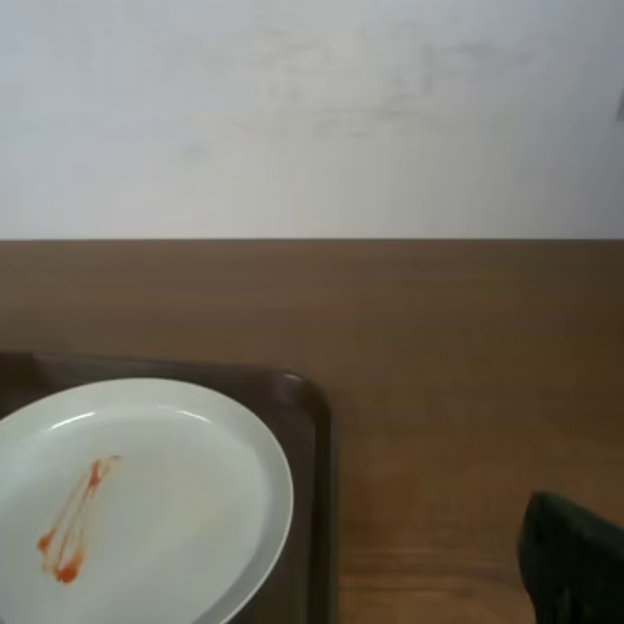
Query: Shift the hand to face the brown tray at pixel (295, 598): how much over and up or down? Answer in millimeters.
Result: Move the gripper 21 mm to the right and 158 mm down.
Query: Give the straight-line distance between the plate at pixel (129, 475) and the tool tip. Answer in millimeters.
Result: 245 mm from the fingertips.
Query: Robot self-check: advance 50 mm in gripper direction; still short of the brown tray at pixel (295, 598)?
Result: Yep
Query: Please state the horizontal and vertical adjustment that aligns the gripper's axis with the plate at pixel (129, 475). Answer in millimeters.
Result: The in-plane displacement from the gripper axis to the plate at pixel (129, 475) amounts to 70 mm to the left and 149 mm down.
